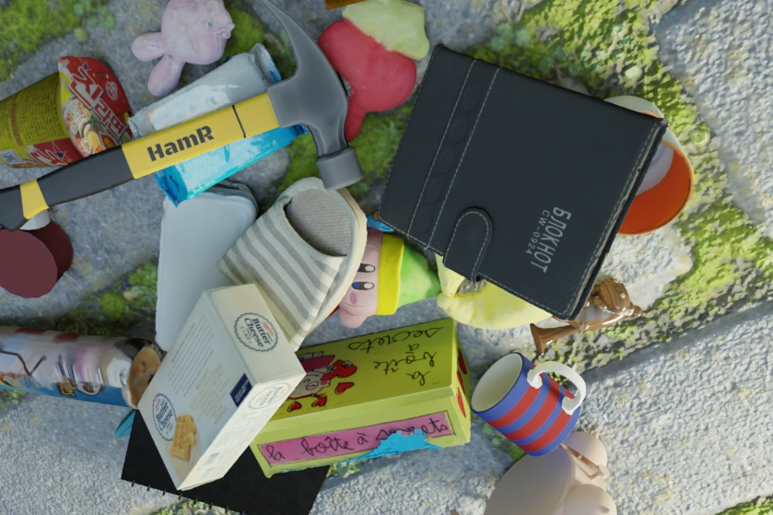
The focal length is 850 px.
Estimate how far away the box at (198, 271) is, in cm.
86.8
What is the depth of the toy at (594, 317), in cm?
79.8
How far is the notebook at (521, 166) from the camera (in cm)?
67.9
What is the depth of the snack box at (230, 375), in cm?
80.3
